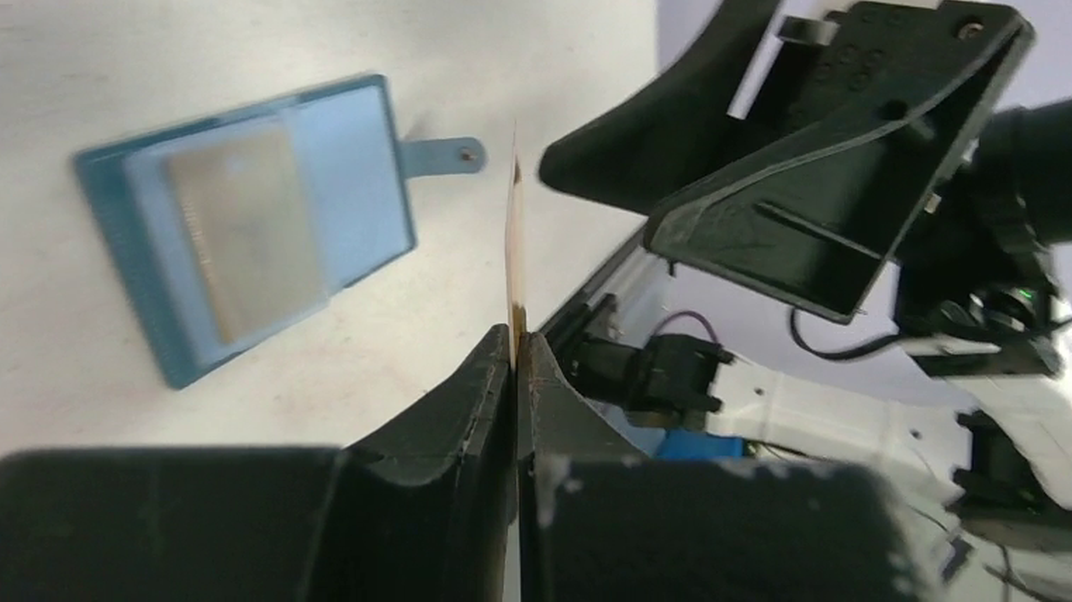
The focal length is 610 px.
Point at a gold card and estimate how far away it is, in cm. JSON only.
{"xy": [237, 183], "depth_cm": 26.5}
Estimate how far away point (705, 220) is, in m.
0.17
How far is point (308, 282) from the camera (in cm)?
30.6
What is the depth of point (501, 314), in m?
0.49
